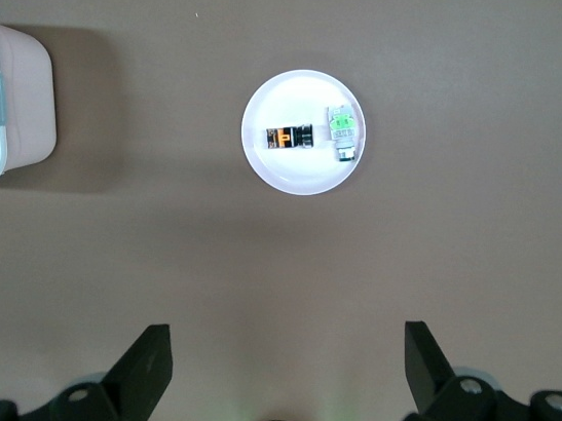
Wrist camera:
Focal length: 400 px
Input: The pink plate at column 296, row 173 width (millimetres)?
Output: 185 millimetres
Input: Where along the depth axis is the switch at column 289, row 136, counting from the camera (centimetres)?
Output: 57.2 centimetres
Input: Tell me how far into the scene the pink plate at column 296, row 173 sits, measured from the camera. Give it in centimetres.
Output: 61.3 centimetres
